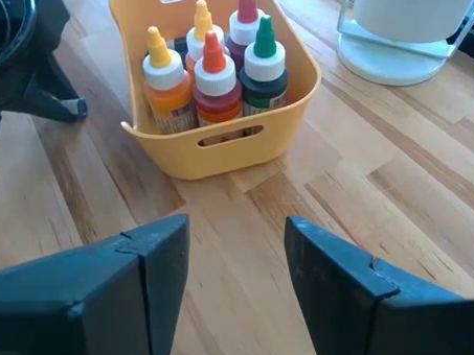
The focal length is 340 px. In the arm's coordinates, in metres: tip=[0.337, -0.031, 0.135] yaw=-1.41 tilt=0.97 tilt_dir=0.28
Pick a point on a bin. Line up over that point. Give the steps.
Bin: pixel (214, 153)
Going straight down, the gripper lands at: (260, 323)
Error right in the picture ≈ -0.024 m
Error up in the picture ≈ 0.110 m
Picture right, in the arm's axes = (cos(yaw), sin(yaw)) = (cos(-1.41), sin(-1.41)) = (0.160, -0.987)
Picture up, in the arm's axes = (-sin(yaw), cos(yaw)) = (0.987, 0.160)
Move = error right · picture right + error up · picture up = -0.024 · (0.160, -0.987) + 0.110 · (0.987, 0.160) = (0.105, 0.041) m
Target = tip + move = (0.337, -0.031) + (0.105, 0.041) = (0.442, 0.010) m
Length of the move = √(0.105² + 0.041²) = 0.113 m
Lined up already (within 0.02 m)? 0.113 ≥ 0.02, so no
